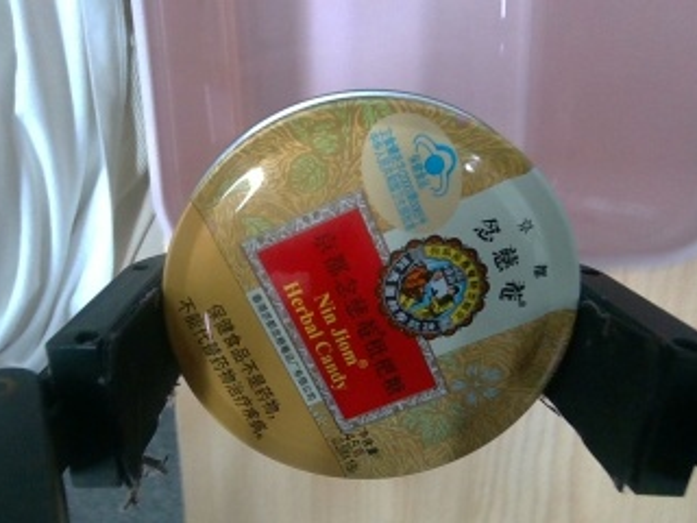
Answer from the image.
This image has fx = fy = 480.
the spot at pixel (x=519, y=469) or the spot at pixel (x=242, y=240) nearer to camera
spot at pixel (x=242, y=240)

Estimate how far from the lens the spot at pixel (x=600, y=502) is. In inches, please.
12.1

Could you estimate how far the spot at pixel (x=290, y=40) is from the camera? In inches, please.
9.1

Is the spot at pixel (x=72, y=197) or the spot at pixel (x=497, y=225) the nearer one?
spot at pixel (x=497, y=225)

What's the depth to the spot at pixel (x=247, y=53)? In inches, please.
9.1

